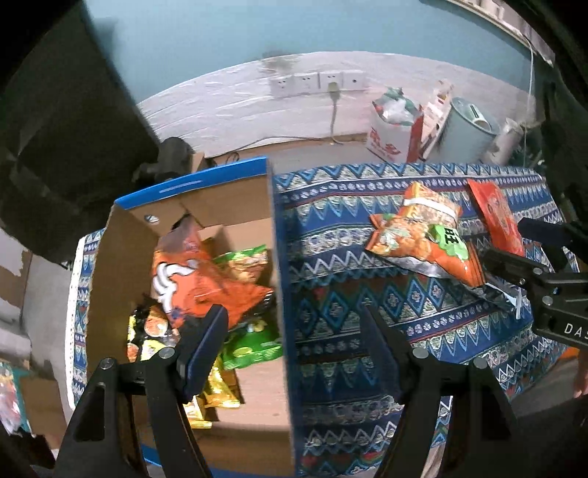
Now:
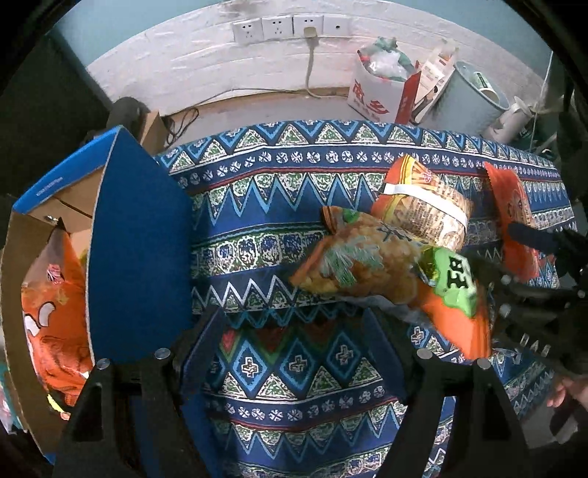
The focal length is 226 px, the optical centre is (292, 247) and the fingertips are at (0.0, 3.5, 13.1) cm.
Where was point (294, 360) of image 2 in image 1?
[364, 300]
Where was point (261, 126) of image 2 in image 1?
[326, 167]
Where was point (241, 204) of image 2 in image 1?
[322, 213]
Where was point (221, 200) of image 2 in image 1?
[307, 212]
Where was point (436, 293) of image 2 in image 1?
[440, 248]
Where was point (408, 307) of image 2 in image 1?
[428, 262]
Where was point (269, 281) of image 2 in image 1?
[346, 254]
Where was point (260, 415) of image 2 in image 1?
[343, 346]
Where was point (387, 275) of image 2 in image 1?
[413, 240]
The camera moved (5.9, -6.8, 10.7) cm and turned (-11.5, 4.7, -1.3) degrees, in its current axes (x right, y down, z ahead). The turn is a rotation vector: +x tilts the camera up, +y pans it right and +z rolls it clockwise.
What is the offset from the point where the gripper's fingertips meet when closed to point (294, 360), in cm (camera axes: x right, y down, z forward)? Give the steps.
In image 1: (364, 300)
Lens distortion: small
Without the rotation = (364, 300) rotated by (11.5, -4.7, 1.3) degrees = (342, 254)
Parallax in y = 254 - 360 = -106 px
Pixels from centre = 254 - 247 = 7 px
Depth = (focal length * move down - pixels from centre * move ahead) / parallax = (226 * (-6.8) - 7 * 10.7) / (-106) = (-1536.8 - 74.9) / (-106) = -1611.7 / (-106) = 15.2 cm
Right of the camera ~ 0.1 cm
Down from the camera ~ 8.3 cm
Offset = (right, down, depth) - fingertips = (0.1, 8.3, 15.2) - (0.0, 3.5, 13.1) = (0.1, 4.8, 2.1) cm
Between the fingers? no
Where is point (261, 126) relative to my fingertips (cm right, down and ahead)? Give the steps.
In image 1: (326, 167)
Lens distortion: too large to triangulate
Estimated depth ~ 18.9 cm
Right of the camera ~ -2.9 cm
Down from the camera ~ -11.3 cm
Offset = (right, down, depth) - fingertips = (-2.9, -11.3, 18.9) - (0.0, 3.5, 13.1) = (-2.9, -14.8, 5.8) cm
Between the fingers? no
